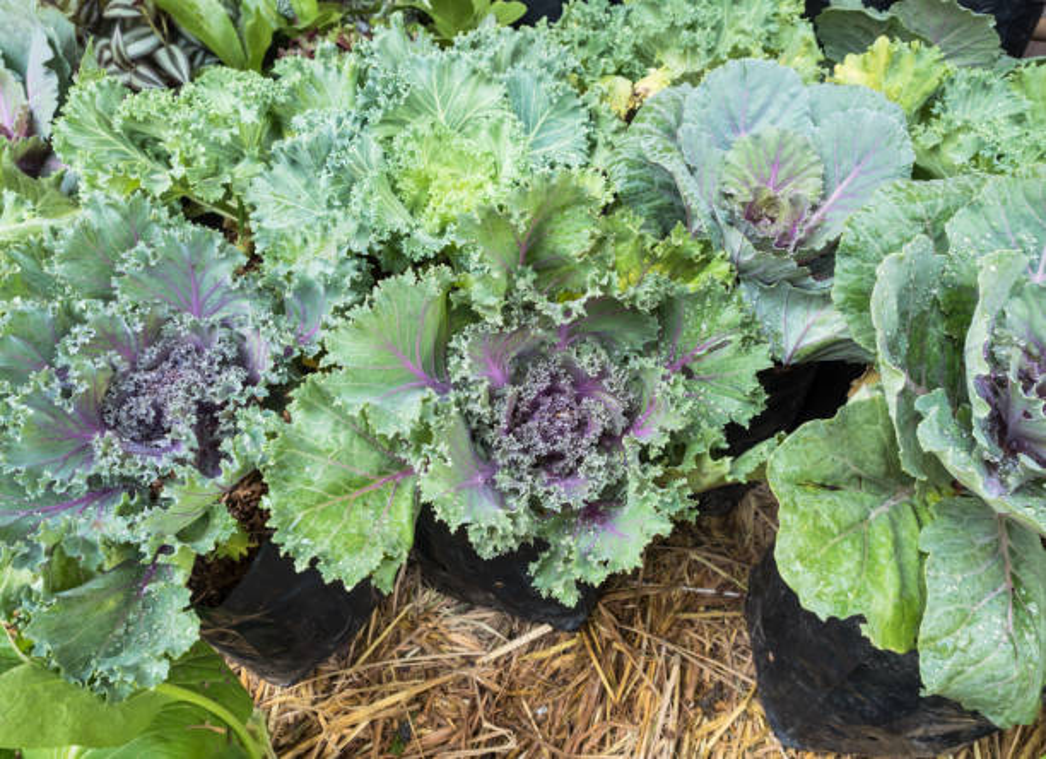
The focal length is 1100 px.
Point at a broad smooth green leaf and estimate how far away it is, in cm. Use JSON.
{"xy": [852, 523], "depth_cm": 65.5}
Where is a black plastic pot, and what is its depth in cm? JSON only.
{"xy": [491, 576], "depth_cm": 83.7}
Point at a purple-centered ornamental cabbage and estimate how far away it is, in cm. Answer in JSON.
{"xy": [518, 397], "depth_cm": 71.3}
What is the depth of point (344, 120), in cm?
78.0
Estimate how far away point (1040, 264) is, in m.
0.67
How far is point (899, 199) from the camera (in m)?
0.68
